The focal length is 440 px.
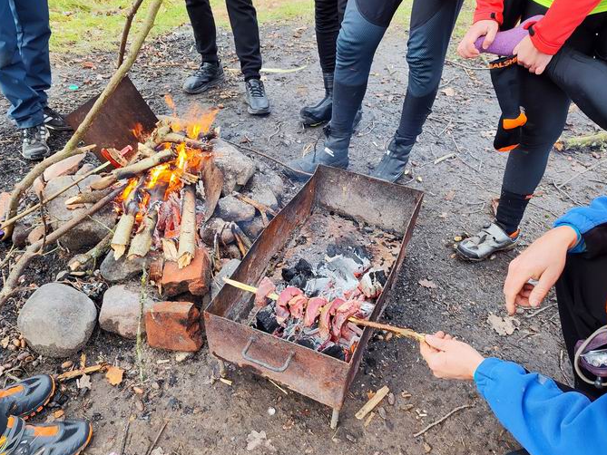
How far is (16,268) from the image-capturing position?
2671 mm

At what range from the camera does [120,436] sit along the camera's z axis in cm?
224

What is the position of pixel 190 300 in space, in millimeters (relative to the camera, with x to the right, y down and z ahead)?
(-702, 457, 2710)

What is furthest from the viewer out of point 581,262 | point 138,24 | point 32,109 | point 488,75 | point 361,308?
point 138,24

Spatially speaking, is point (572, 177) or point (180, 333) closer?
point (180, 333)

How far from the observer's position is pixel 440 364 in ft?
5.55

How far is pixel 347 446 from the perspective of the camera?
2.23 meters

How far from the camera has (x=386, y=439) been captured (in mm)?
2266

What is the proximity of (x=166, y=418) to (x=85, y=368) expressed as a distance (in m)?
0.61

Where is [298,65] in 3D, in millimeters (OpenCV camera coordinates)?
(-77, -2200, 6036)

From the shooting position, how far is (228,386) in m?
2.46

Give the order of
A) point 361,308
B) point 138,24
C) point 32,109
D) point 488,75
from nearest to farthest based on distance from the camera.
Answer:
point 361,308
point 32,109
point 488,75
point 138,24

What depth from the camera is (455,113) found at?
5.21 m

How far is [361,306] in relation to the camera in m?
2.56

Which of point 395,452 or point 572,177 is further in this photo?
point 572,177

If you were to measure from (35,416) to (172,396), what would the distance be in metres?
0.72

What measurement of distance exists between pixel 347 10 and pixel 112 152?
6.76 feet

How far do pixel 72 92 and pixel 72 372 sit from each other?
373 cm

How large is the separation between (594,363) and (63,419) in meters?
2.59

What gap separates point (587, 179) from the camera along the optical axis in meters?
4.23

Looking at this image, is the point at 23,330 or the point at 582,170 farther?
the point at 582,170

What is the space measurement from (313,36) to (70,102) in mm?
3775

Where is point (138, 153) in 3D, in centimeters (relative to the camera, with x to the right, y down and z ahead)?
(-123, -55, 326)
